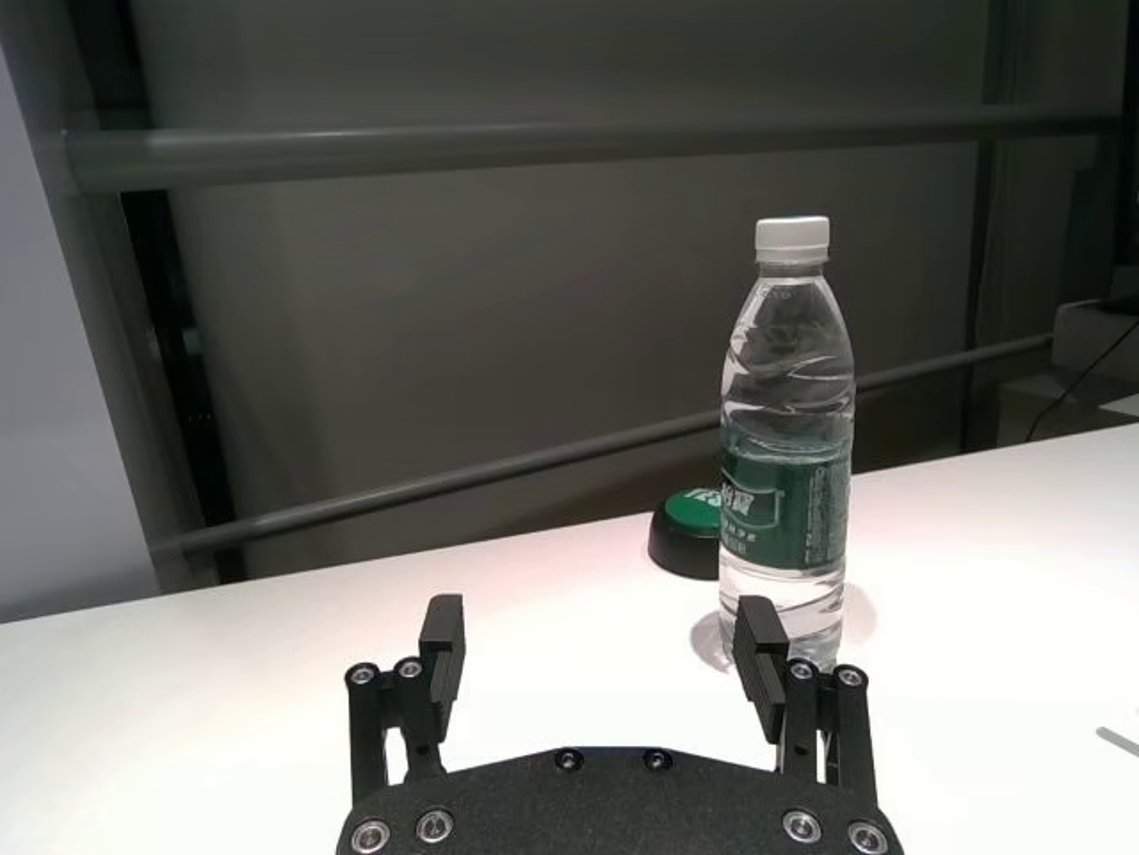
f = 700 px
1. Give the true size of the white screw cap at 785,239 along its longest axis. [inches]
1.2 inches end to end.
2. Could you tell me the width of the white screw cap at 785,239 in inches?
0.7 inches wide.
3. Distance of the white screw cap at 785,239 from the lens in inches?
11.8 inches or so.
